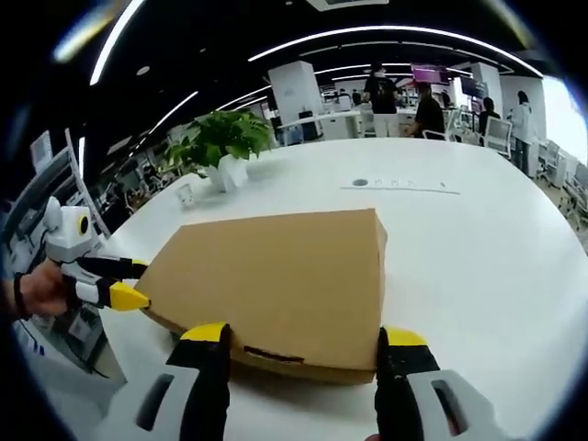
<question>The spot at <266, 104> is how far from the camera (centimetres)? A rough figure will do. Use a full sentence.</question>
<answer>The spot at <266, 104> has a depth from the camera of 467 cm.</answer>
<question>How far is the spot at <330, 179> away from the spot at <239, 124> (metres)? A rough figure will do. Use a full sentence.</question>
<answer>The spot at <239, 124> lies at a distance from the spot at <330, 179> of about 0.33 m.</answer>
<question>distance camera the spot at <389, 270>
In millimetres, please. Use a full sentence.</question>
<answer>The range from the camera to the spot at <389, 270> is 234 mm.</answer>
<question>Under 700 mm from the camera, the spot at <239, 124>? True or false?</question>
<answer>True</answer>
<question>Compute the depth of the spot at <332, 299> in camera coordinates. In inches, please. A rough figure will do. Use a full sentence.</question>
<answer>In camera coordinates, the spot at <332, 299> has a depth of 4 in.</answer>
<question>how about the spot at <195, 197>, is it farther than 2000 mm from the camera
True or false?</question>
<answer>False</answer>
